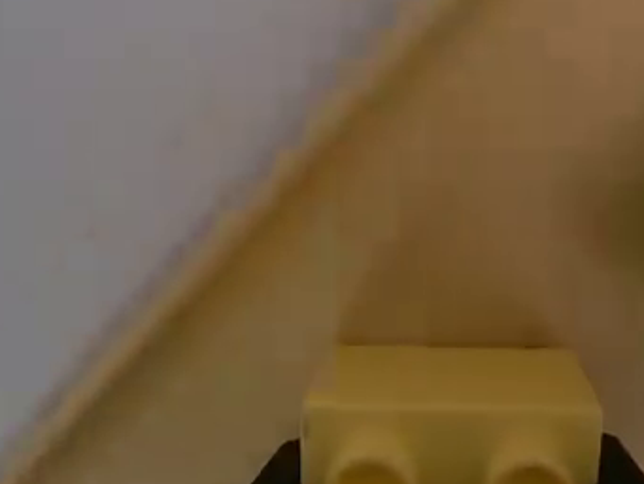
Point (68,44) from the yellow block at (450,392), distance (millimetres)? No need to be exact.
=> around 63 mm
In three-dimensional space, how far apart are point (474,441) and point (435,373) (millimetres)? No need to be exact.
=> around 12 mm
So how far away from us is the yellow block at (450,392) in this picture (millimetres)? No need to be exact.
=> around 80 mm
Check: point (153,193) nearer than 200 mm to camera? Return a boolean.
=> true
